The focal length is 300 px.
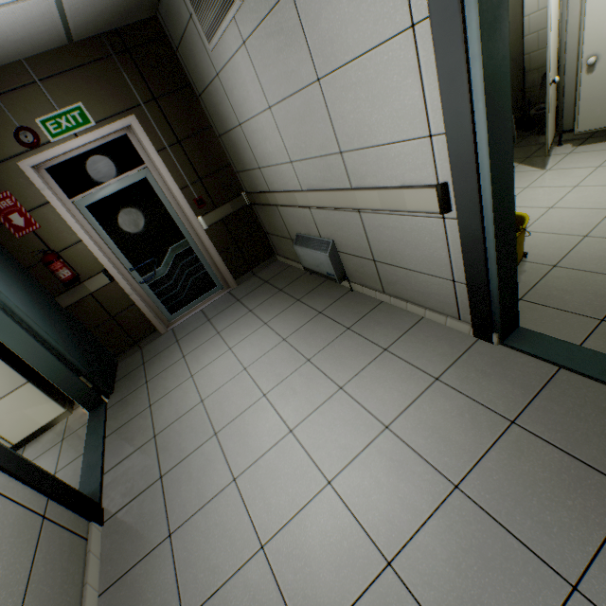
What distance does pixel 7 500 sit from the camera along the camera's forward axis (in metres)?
1.75

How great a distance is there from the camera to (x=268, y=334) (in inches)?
134

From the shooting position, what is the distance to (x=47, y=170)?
3.52 m

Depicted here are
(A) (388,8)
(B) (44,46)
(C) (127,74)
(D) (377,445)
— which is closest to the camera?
(A) (388,8)

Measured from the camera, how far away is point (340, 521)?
5.45 ft

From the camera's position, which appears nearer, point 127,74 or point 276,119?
point 276,119

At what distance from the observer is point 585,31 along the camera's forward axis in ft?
11.3

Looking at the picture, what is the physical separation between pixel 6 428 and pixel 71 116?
353 centimetres

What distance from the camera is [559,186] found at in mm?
3510

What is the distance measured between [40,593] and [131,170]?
160 inches

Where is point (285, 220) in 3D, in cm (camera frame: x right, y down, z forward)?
(-23, -108, 394)

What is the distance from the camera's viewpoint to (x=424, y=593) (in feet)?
4.32

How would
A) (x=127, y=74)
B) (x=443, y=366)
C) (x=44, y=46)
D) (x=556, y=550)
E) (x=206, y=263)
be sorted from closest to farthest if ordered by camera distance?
(x=556, y=550) < (x=443, y=366) < (x=44, y=46) < (x=127, y=74) < (x=206, y=263)

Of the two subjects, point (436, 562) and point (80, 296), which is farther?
point (80, 296)

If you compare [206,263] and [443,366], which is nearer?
[443,366]

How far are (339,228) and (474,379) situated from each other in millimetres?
1759

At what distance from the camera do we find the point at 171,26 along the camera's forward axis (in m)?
3.36

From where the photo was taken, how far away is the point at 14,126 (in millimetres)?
3172

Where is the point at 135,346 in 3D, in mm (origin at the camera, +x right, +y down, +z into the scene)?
(-2411, 622, 4371)

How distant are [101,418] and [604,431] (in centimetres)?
418

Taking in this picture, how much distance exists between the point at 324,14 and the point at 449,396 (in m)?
2.44

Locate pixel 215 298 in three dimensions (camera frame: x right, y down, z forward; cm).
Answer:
(-140, -7, 483)

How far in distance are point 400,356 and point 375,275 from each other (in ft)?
2.89
